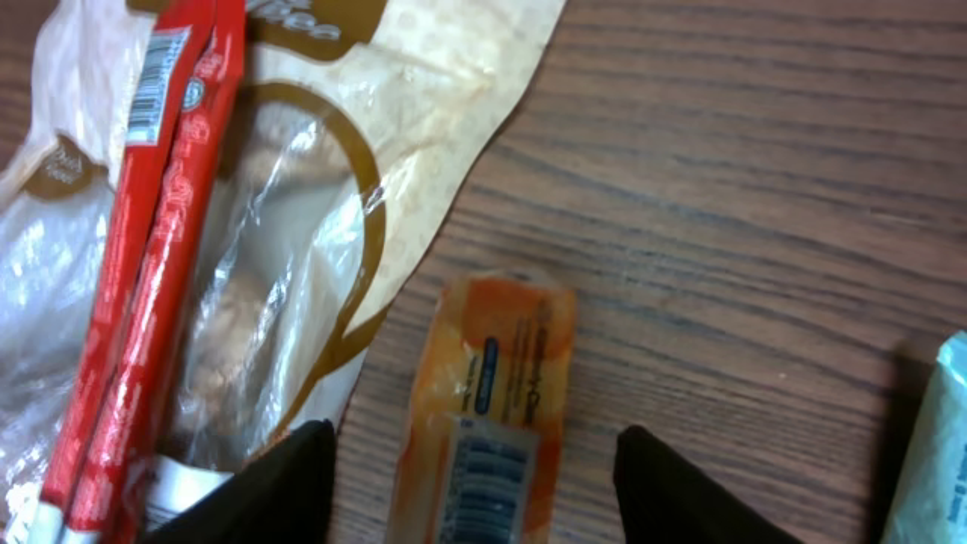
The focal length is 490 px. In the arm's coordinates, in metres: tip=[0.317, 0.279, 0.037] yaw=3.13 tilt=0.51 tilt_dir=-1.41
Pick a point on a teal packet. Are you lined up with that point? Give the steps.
Teal packet: at (928, 511)
Where the gripper would land: (478, 449)
Error right in the picture ≈ 0.097 m
Error up in the picture ≈ -0.016 m
Picture right, in the arm's axes = (cos(yaw), sin(yaw)) = (cos(3.13), sin(3.13)) = (-1.000, 0.012)
Picture up, in the arm's axes = (-sin(yaw), cos(yaw)) = (-0.012, -1.000)
Move = error right × picture right + error up × picture up = 0.097 × (-1.000, 0.012) + (-0.016) × (-0.012, -1.000) = (-0.097, 0.017) m
Goal = tip + move = (0.317, 0.279) + (-0.097, 0.017) = (0.220, 0.296) m
Length of the move = √((-0.097)² + 0.017²) = 0.098 m
Lined up (within 0.02 m)? 0.098 ≥ 0.02, so no
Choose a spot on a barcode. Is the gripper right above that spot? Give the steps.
Barcode: at (166, 44)
Where the gripper would land: (478, 449)
Error right in the picture ≈ -0.080 m
Error up in the picture ≈ 0.093 m
Picture right, in the arm's axes = (cos(yaw), sin(yaw)) = (cos(3.13), sin(3.13)) = (-1.000, 0.012)
Picture up, in the arm's axes = (-sin(yaw), cos(yaw)) = (-0.012, -1.000)
Move = error right × picture right + error up × picture up = -0.080 × (-1.000, 0.012) + 0.093 × (-0.012, -1.000) = (0.079, -0.094) m
Goal = tip + move = (0.317, 0.279) + (0.079, -0.094) = (0.396, 0.185) m
Length of the move = √(0.079² + (-0.094)²) = 0.123 m
Lined up (within 0.02 m)? 0.123 ≥ 0.02, so no
